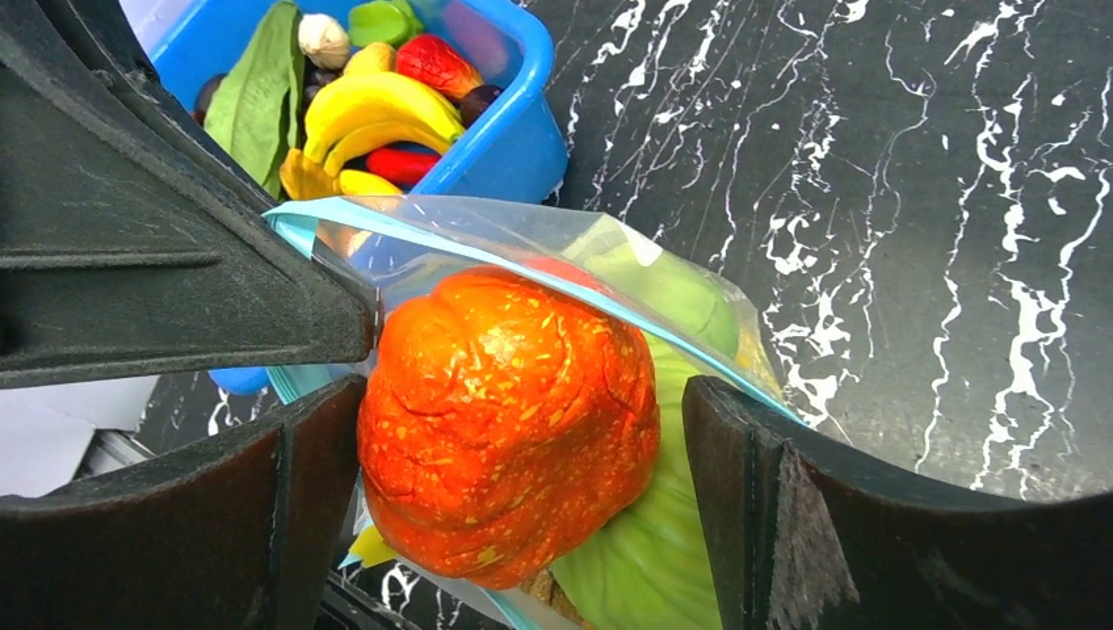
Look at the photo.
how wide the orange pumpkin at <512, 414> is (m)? That'd be about 0.074 m.
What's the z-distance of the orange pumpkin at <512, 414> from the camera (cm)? The camera is 11.6 cm from the orange pumpkin at <512, 414>.
